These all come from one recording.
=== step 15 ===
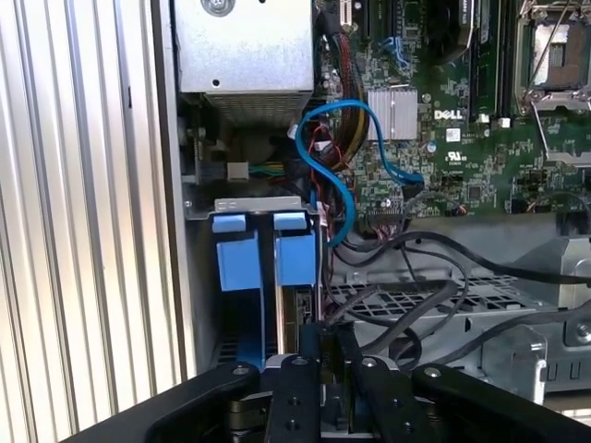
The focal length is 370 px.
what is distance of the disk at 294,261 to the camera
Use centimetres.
roughly 19.2 cm
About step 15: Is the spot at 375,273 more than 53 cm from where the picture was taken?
no
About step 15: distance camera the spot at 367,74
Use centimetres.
roughly 31.4 cm
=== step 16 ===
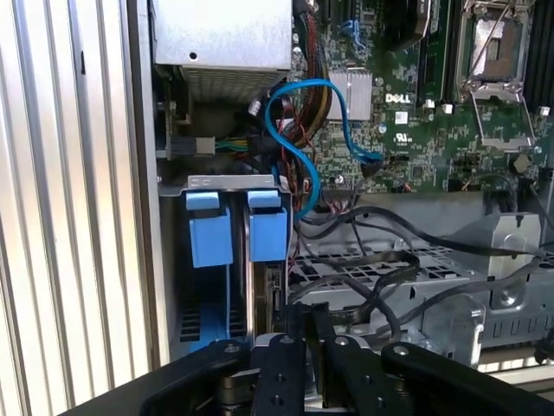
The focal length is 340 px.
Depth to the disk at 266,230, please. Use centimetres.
roughly 18.3 cm
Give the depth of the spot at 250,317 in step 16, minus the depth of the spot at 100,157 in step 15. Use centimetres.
-11.9 cm
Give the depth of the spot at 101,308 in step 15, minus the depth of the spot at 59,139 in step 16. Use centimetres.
4.6 cm
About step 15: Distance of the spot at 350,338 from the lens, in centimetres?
roughly 13.5 cm
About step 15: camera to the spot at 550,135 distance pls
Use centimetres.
roughly 33.9 cm
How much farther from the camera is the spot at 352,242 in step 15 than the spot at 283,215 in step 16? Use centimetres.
15.6 cm
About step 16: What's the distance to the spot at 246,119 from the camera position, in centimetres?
roughly 27.2 cm
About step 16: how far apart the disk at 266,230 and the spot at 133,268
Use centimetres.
roughly 19.1 cm
